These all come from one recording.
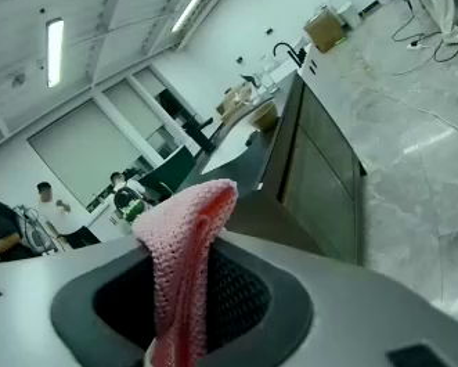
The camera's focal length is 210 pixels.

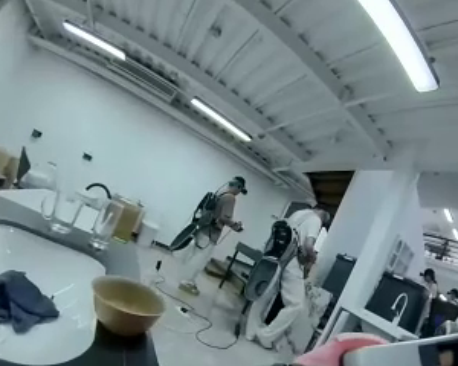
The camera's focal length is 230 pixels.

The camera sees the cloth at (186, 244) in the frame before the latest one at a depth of 0.09 metres.
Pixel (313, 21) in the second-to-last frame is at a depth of 3.19 metres.
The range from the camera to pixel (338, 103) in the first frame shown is 1.98 metres.
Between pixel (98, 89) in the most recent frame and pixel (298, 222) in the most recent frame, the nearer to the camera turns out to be pixel (298, 222) in the most recent frame.
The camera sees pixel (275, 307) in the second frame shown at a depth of 2.24 metres.
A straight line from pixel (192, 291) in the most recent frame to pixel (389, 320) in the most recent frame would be 2.40 metres long.
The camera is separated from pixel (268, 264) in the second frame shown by 2.25 metres.
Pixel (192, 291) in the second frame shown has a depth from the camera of 2.78 metres.
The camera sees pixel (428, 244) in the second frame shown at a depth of 3.85 metres.
